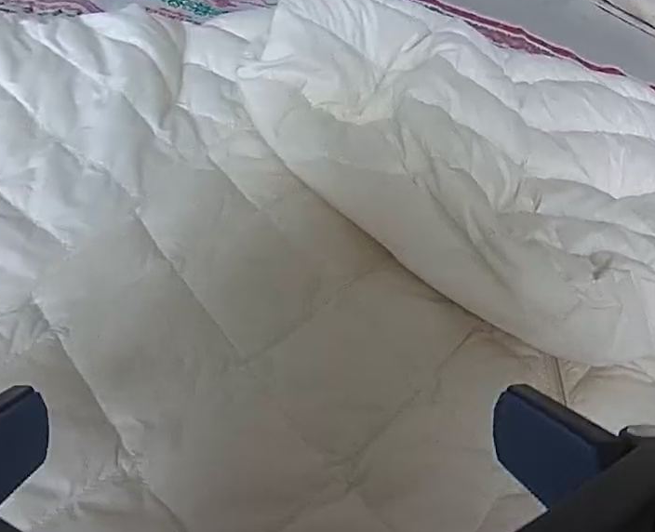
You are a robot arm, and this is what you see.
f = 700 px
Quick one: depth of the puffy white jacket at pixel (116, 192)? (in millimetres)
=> 233 millimetres.
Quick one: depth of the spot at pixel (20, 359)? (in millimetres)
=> 182 millimetres.
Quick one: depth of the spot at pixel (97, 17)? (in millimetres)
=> 289 millimetres.
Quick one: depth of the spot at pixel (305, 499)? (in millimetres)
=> 182 millimetres.
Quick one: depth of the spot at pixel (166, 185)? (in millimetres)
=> 244 millimetres.
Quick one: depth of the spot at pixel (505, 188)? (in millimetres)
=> 283 millimetres.
